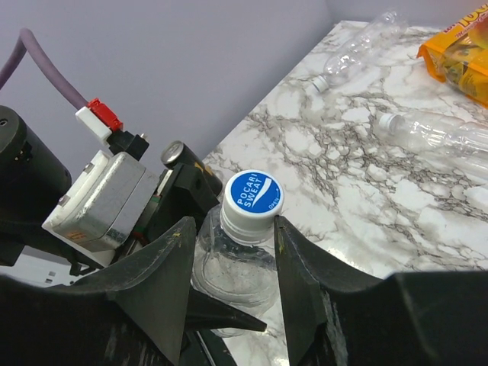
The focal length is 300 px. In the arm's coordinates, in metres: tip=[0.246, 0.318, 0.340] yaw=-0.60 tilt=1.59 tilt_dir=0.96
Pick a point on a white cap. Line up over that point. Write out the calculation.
White cap: at (253, 194)
Spot straight below the gripper: (244, 233)
Offset right in the picture: about 0.015 m
Offset up in the picture: about 0.008 m
Picture right, in the arm's axes = (cos(yaw), sin(yaw)) = (cos(-0.60), sin(-0.60)) = (0.825, -0.565)
Picture up, in the arm's axes = (-sin(yaw), cos(yaw)) = (0.565, 0.825)
Move = offset right * picture right + offset up * picture up = 0.015 * (0.825, -0.565) + 0.008 * (0.565, 0.825) = (0.017, -0.002) m
Target = tip + move = (0.246, 0.318) + (0.017, -0.002) = (0.263, 0.316) m
Distance to move = sqrt(0.017^2 + (-0.002)^2) = 0.017 m
Already lined up (within 0.02 m)? 0.017 < 0.02, so yes
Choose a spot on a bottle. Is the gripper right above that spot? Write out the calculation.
Bottle: at (234, 263)
Spot straight below the gripper: (244, 233)
Offset right in the picture: about -0.019 m
Offset up in the picture: about -0.002 m
Picture right, in the arm's axes = (cos(yaw), sin(yaw)) = (cos(-0.60), sin(-0.60)) = (0.825, -0.565)
Picture up, in the arm's axes = (-sin(yaw), cos(yaw)) = (0.565, 0.825)
Move = offset right * picture right + offset up * picture up = -0.019 * (0.825, -0.565) + (-0.002) * (0.565, 0.825) = (-0.017, 0.009) m
Target = tip + move = (0.246, 0.318) + (-0.017, 0.009) = (0.229, 0.327) m
Distance to move = sqrt((-0.017)^2 + 0.009^2) = 0.019 m
Lined up (within 0.02 m)? 0.019 < 0.02, so yes
